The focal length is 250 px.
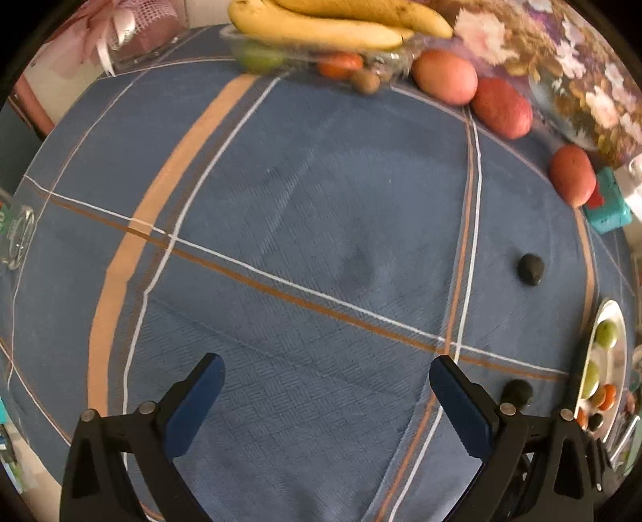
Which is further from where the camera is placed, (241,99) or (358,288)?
(241,99)

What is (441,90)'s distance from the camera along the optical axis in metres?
0.172

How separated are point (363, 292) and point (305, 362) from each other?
51 millimetres

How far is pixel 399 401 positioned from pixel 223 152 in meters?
0.204

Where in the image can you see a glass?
(18, 237)

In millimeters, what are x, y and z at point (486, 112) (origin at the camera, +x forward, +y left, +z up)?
(176, -175, 183)

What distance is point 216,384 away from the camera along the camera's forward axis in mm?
89

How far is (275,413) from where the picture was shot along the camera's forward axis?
0.122 metres

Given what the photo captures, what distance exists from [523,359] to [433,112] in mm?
236

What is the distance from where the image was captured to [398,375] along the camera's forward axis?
13.3 centimetres

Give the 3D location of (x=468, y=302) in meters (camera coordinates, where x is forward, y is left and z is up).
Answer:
(0.147, -0.098, -0.015)

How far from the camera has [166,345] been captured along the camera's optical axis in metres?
0.122

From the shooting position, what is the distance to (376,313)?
13.9 centimetres

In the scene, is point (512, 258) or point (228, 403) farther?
point (512, 258)

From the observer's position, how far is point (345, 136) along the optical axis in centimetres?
16.2

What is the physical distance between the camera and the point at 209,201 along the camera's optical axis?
142mm

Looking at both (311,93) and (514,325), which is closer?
(514,325)

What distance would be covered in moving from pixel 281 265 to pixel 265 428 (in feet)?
0.310
